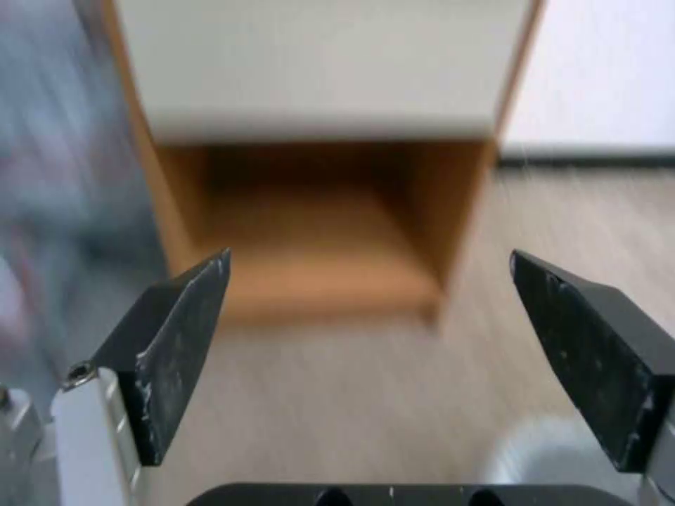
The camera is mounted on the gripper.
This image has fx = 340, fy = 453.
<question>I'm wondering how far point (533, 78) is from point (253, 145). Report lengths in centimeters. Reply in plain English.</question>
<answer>Estimated: 66.8 centimetres.</answer>
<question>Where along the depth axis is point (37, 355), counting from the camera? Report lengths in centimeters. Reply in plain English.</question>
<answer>43.5 centimetres.</answer>
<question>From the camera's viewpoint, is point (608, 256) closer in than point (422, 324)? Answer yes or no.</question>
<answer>No</answer>
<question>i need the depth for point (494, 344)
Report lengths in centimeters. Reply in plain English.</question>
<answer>53.8 centimetres, roughly.</answer>
